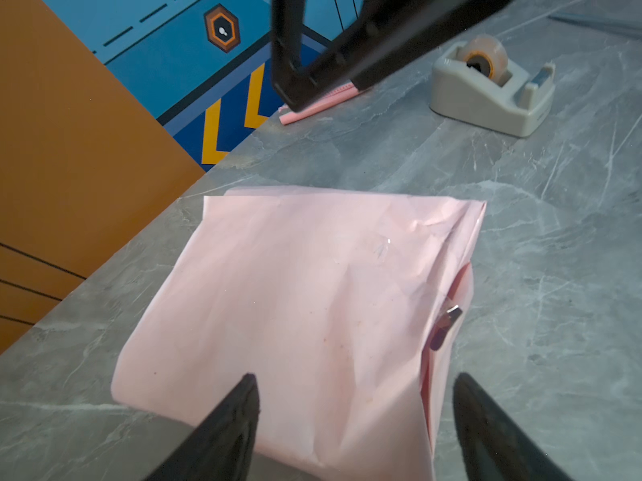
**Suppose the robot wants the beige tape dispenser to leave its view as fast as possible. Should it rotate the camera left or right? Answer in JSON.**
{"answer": "left"}

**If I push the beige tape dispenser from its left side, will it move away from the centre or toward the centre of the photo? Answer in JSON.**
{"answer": "away from the centre"}

